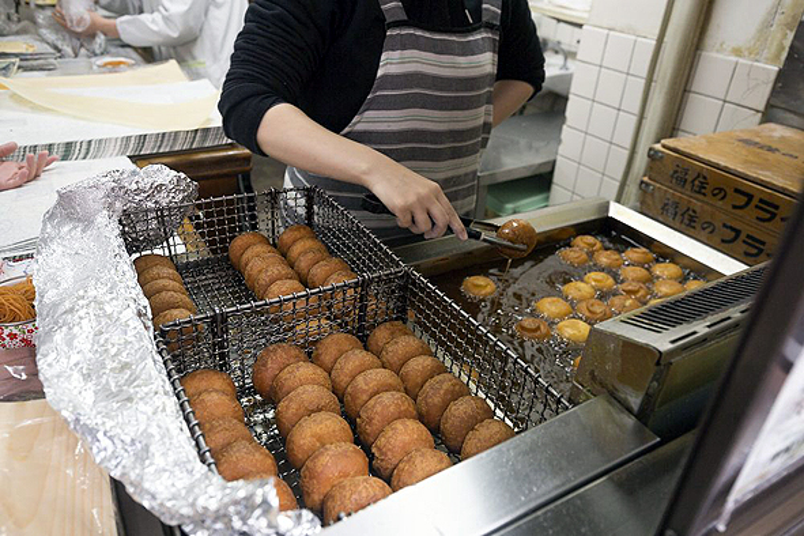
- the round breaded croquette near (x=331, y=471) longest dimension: 6.8 centimeters.
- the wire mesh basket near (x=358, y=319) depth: 89.6 centimeters.
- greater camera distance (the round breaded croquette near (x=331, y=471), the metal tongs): The metal tongs.
